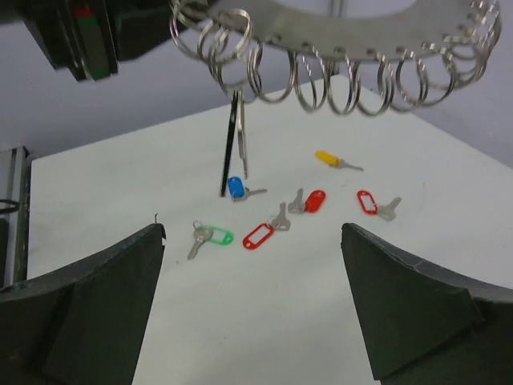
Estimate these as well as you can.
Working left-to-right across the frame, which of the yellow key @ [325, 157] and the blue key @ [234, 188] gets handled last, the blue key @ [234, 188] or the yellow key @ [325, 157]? The yellow key
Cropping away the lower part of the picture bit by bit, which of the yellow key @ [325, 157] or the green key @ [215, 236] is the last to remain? The yellow key
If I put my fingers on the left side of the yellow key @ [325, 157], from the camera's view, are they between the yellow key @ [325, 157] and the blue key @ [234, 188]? Yes
